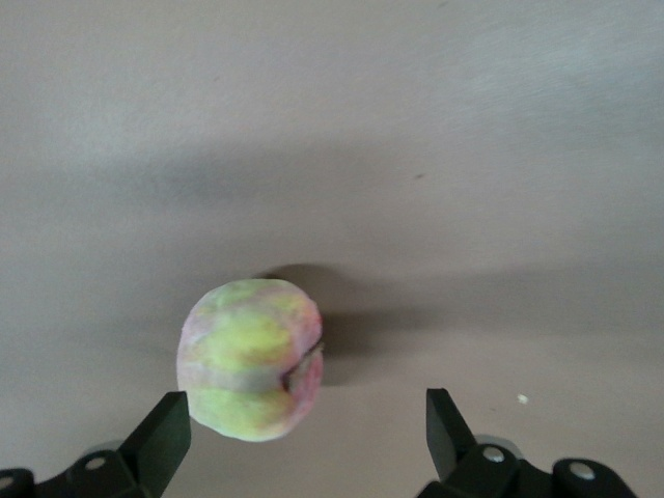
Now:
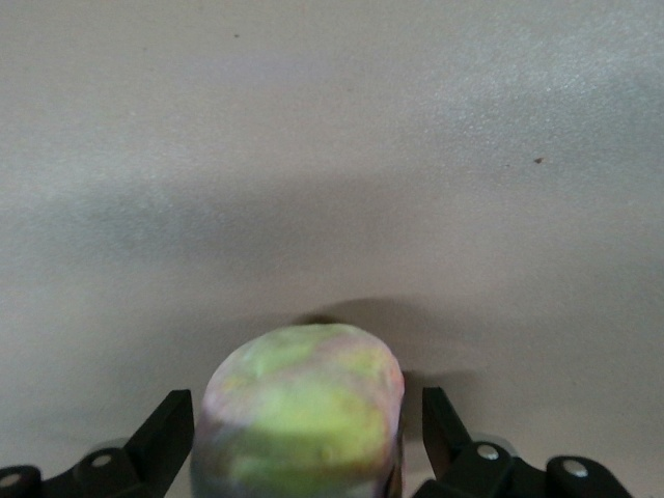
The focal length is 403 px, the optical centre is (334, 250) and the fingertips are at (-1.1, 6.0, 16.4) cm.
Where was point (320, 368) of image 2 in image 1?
[255, 304]
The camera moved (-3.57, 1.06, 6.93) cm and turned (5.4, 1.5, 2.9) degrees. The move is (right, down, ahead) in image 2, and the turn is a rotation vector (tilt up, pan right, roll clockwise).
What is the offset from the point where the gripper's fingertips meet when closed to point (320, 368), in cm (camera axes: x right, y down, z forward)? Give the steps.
In image 1: (255, 304)
Lens distortion: small
With the camera's turn undone = (255, 304) rotated by (-5.4, -1.5, -2.9) degrees = (246, 348)
Disparity in x = 246 - 320 = -74 px
Pixels from centre = 246 - 334 = -88 px
Depth = (focal length * move right - pixels from centre * move ahead) / disparity = (403 * (-3.57) - (-88) * 6.93) / (-74) = (-1438.71 - (-609.84)) / (-74) = -828.87 / (-74) = 11.2 cm
Right of the camera = (x - centre x) * depth / focal length = (320 - 334) * 11.2 / 403 = -0.4 cm
Down from the camera = (y - centre y) * depth / focal length = (368 - 250) * 11.2 / 403 = 3.3 cm
Offset = (right, down, depth) - fingertips = (-0.4, 3.3, 11.2) - (-1.1, 6.0, 16.4) = (0.7, -2.7, -5.2) cm
Between the fingers? no
